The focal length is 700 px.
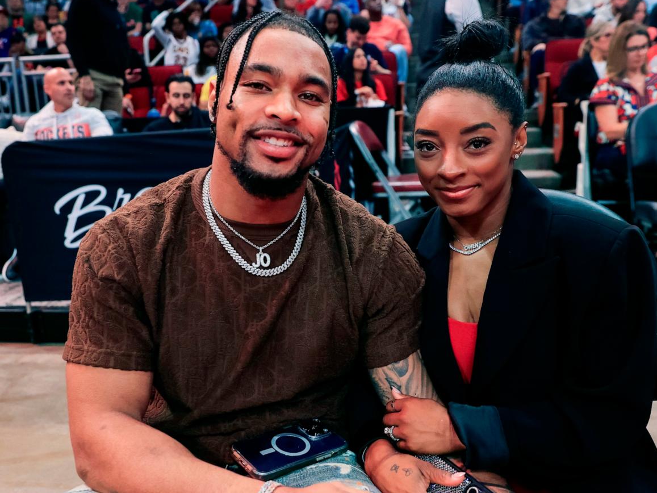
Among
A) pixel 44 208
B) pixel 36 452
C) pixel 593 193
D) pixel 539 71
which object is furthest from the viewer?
pixel 539 71

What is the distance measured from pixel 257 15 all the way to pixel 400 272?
712 millimetres

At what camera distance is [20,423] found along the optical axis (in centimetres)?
338

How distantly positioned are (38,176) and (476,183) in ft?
10.3

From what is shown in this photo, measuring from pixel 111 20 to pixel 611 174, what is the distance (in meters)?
4.66

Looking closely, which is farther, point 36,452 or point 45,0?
point 45,0

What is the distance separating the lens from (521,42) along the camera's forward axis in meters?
8.82

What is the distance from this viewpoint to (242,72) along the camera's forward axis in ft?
5.12

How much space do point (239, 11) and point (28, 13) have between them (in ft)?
15.1

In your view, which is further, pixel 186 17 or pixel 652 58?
pixel 186 17

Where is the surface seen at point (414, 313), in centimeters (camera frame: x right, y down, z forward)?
(21, 16, 168)

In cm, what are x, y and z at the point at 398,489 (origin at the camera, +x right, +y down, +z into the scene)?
(15, 50, 144)

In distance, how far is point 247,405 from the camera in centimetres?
159

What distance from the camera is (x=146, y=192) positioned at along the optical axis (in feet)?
5.60

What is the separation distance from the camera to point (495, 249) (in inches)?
63.9

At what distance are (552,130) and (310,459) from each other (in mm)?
6187

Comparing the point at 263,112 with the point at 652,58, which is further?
the point at 652,58

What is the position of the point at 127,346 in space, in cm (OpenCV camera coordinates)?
(-42, 21, 148)

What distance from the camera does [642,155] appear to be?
166 inches

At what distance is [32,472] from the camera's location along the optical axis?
116 inches

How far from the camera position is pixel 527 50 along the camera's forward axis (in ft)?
27.1

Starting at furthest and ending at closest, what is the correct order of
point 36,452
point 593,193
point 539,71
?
point 539,71, point 593,193, point 36,452

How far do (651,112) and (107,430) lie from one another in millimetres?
3942
